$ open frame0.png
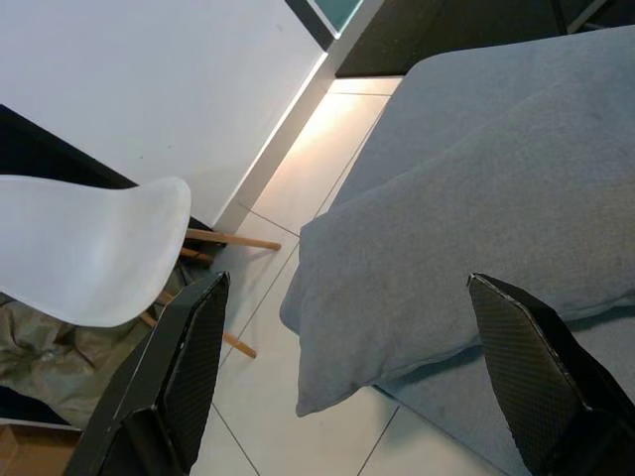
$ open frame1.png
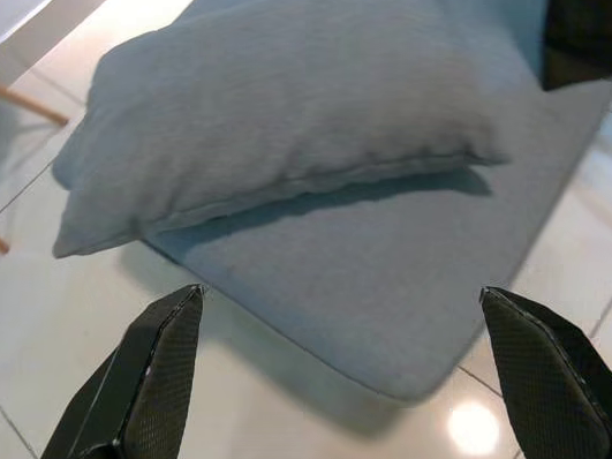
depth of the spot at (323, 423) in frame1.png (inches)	30
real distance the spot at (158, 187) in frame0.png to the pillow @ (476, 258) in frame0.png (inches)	39
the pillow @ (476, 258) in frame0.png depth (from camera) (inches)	14
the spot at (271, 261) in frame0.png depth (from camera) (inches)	52
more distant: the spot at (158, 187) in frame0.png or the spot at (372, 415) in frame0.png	spot at (158, 187) in frame0.png
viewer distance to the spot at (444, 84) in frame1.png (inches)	15
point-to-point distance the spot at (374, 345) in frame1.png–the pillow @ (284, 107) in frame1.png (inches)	8
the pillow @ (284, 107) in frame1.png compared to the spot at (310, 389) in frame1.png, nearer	pillow @ (284, 107) in frame1.png
